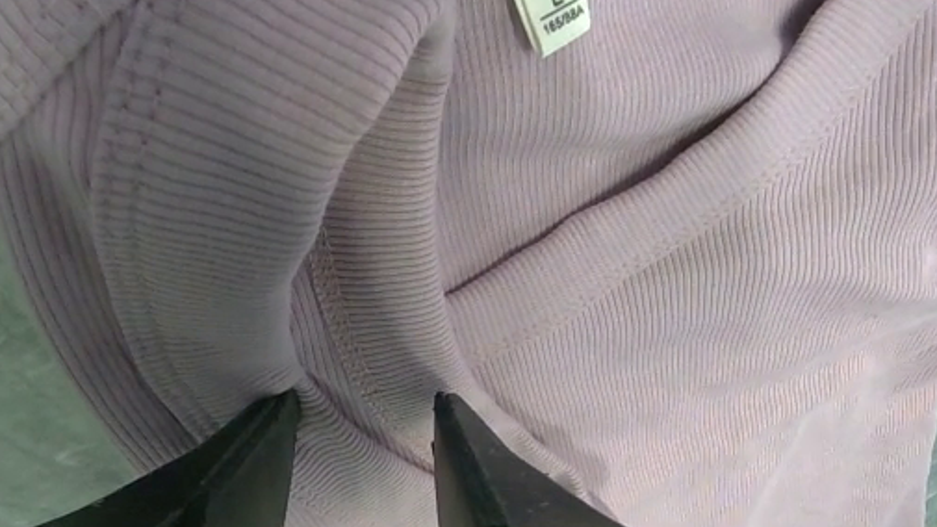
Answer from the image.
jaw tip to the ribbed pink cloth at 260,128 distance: 7 cm
